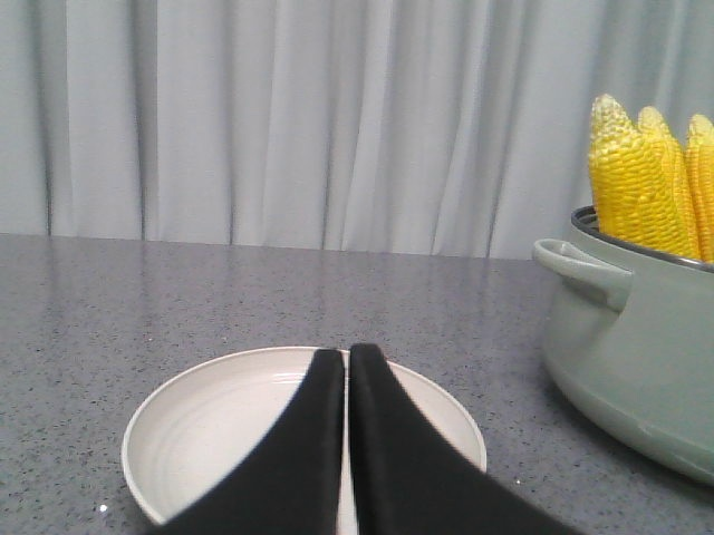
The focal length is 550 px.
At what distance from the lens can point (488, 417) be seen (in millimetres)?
386

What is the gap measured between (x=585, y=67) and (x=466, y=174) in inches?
8.03

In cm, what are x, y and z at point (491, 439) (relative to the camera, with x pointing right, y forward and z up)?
(9.5, 36.0, -12.6)

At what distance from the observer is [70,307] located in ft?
1.725

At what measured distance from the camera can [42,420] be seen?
0.348 metres

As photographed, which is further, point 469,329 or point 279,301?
point 279,301

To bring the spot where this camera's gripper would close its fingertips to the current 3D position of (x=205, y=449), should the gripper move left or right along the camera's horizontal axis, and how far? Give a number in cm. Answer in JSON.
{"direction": "left", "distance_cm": 8.0}

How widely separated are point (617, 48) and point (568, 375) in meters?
0.561

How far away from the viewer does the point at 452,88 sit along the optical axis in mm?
736

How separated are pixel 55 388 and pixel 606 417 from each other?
0.364 meters

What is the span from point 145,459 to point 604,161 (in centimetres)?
32.2

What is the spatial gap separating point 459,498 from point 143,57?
75.3 cm

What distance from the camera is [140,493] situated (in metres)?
0.253

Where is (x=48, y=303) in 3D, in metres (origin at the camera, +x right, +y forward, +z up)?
(-0.282, 0.528, -0.056)

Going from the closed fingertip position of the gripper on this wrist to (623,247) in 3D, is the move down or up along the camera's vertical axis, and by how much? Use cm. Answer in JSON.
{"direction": "up", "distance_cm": 2.8}

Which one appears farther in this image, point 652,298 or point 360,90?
point 360,90

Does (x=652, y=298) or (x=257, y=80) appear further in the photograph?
(x=257, y=80)

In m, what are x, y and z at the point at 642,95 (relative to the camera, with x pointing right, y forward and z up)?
(0.406, 0.762, 0.205)

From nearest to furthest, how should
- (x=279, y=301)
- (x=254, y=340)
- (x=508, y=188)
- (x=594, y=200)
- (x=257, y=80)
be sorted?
(x=594, y=200), (x=254, y=340), (x=279, y=301), (x=257, y=80), (x=508, y=188)

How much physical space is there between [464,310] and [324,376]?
0.506 metres

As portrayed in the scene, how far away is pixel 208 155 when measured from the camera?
73.7 cm

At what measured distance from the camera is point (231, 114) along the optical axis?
0.741 metres

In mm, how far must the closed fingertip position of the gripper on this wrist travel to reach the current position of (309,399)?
28

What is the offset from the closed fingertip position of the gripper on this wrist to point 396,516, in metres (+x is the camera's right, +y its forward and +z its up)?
(0.005, -0.059, 0.000)

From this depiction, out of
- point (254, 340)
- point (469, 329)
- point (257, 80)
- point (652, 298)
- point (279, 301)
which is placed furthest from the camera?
point (257, 80)

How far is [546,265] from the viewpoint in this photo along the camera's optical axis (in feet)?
1.142

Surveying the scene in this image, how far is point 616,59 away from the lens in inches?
29.71
